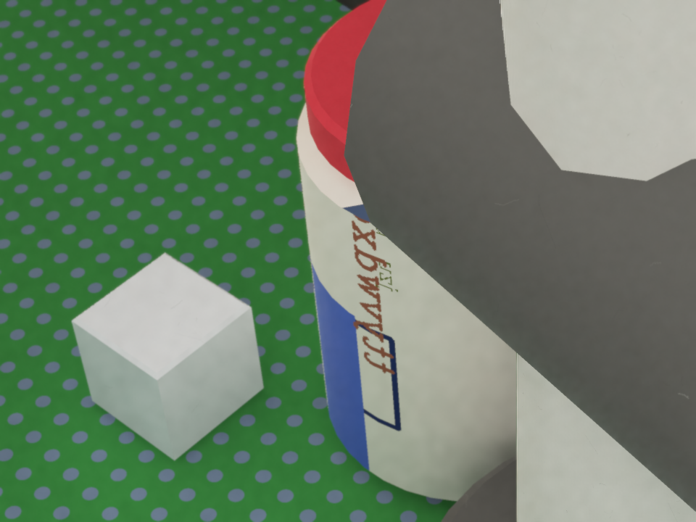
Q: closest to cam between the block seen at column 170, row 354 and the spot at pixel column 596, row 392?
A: spot at pixel column 596, row 392
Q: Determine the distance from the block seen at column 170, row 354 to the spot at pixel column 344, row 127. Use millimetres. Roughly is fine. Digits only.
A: 107
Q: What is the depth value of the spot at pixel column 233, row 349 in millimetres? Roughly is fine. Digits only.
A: 499
